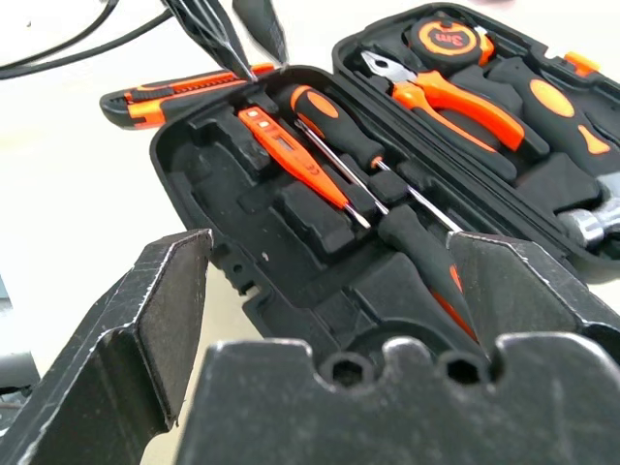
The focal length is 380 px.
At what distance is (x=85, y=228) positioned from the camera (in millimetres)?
241

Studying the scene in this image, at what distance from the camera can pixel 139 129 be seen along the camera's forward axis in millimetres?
286

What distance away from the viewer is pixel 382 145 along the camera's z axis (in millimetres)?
245

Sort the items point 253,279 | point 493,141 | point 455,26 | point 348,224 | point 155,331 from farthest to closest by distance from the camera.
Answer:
point 455,26, point 493,141, point 348,224, point 253,279, point 155,331

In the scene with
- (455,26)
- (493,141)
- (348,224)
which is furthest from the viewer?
(455,26)

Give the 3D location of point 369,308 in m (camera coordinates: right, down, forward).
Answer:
(0.031, 0.038, 0.187)

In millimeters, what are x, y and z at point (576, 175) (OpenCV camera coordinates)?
(160, -32, 224)

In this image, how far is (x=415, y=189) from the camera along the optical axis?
0.228 m

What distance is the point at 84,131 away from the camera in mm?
288

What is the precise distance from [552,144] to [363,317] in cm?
16.5

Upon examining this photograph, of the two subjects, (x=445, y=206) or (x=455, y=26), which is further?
(x=455, y=26)

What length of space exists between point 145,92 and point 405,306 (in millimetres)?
240

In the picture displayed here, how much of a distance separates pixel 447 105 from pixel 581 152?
8.7 centimetres

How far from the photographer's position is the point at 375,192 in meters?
0.225

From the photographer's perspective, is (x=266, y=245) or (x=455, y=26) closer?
(x=266, y=245)

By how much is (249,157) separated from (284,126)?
37 millimetres

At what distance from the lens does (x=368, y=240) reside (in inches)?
8.48

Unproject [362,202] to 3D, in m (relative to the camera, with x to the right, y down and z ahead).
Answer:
(0.033, -0.016, 0.218)

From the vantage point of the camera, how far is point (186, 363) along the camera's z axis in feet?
0.250

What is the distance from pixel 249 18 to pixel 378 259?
14.5 cm

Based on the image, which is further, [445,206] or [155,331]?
[445,206]

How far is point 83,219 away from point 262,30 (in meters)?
0.160

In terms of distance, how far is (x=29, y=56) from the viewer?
0.337 m
